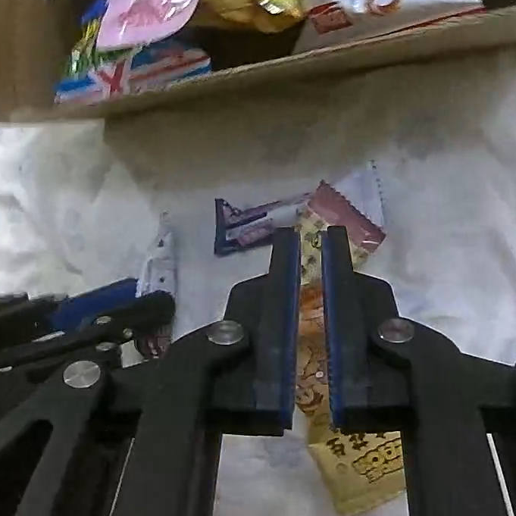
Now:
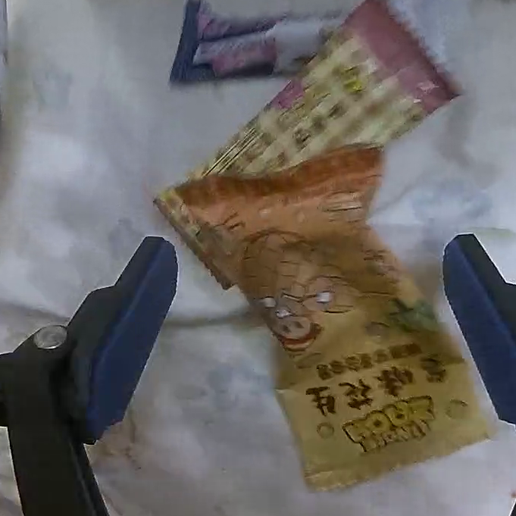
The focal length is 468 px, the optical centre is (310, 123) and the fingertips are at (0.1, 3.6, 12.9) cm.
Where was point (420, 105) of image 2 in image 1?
[364, 247]
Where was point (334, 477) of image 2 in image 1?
[355, 504]
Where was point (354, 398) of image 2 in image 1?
[355, 442]
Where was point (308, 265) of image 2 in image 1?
[305, 353]
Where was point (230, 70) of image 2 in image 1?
[249, 242]
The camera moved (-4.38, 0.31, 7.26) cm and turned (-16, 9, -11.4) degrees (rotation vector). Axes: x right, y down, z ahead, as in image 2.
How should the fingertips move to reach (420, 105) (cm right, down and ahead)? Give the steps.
Match in image 1: (364, 247)
Lens distortion: small
Corrected for the turn = (364, 247) rotated by (16, -9, 11.4) degrees = (278, 115)
Disparity in x = 278 - 420 = -142 px
Pixels from centre = 278 - 310 = -32 px
Depth = (focal length * move right - pixels from centre * move ahead) / disparity = (468 * (-4.38) - (-32) * 7.26) / (-142) = (-2049.84 - (-232.32)) / (-142) = -1817.52 / (-142) = 12.8 cm
Right of the camera = (x - centre x) * depth / focal length = (420 - 310) * 12.8 / 468 = 3.0 cm
Down from the camera = (y - centre y) * depth / focal length = (105 - 123) * 12.8 / 468 = -0.5 cm
From the fingertips = (right, down, depth) - fingertips = (3.0, -0.5, 12.8) - (0.1, 3.6, 12.9) = (2.9, -4.1, -0.1) cm
If I closed now, would that point be between the fingertips? no
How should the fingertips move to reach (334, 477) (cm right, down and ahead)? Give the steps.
Match in image 1: (355, 504)
Lens distortion: too large to triangulate
Depth by eye ≈ 12.0 cm
Right of the camera ≈ 0.8 cm
Down from the camera ≈ 11.5 cm
From the fingertips = (right, down, depth) - fingertips = (0.8, 11.5, 12.0) - (0.1, 3.6, 12.9) = (0.7, 7.9, -0.9) cm
If I closed now, would that point be between the fingertips? no
